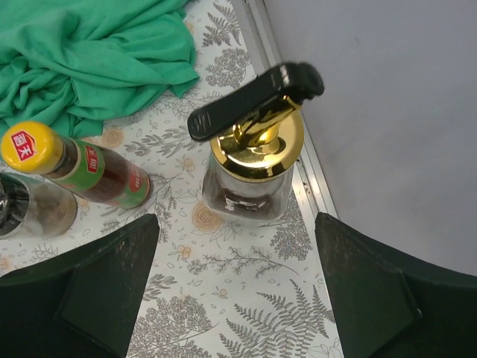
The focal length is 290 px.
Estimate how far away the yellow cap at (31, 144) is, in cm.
17.6
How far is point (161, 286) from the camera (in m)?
0.345
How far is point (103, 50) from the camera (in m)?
0.340
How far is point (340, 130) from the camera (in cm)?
30.4
